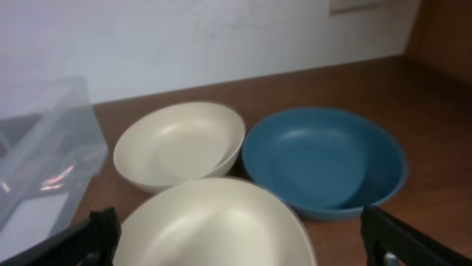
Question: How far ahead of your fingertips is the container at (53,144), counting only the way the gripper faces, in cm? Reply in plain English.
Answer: Approx. 19.9 cm.

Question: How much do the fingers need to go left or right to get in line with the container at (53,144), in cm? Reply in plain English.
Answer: Just about 23.5 cm to the left.

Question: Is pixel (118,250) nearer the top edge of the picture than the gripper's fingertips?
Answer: No.

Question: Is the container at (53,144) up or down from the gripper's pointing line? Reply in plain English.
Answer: Move down.

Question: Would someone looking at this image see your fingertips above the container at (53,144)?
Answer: No.

